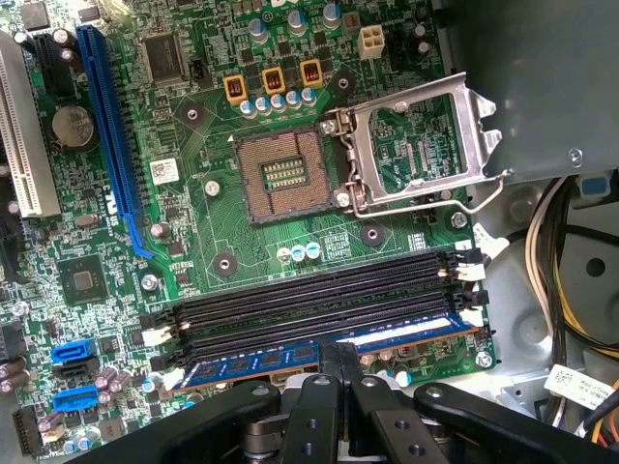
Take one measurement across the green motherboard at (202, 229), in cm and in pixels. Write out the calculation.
Physical size ≈ 22.4 cm
Endpoints: (23, 229), (470, 229)
Size in pixels = 470 - 23 = 447 px
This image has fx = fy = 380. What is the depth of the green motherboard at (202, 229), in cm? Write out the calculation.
Distance from the camera = focal length × physical size / size in pixels = 380 × 22.4 / 447 = 19.0 cm
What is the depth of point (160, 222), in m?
0.188
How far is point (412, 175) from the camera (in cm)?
18.9
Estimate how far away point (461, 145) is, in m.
0.171
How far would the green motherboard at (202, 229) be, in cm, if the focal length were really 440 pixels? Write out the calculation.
Distance from the camera = focal length × physical size / size in pixels = 440 × 22.4 / 447 = 22.0 cm
